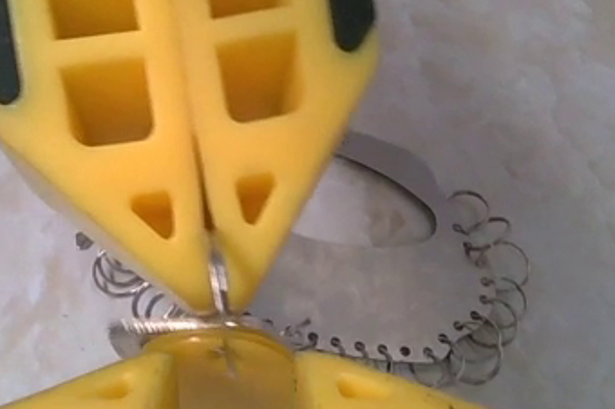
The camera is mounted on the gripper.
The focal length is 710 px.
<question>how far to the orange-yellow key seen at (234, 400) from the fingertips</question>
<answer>0.005 m</answer>
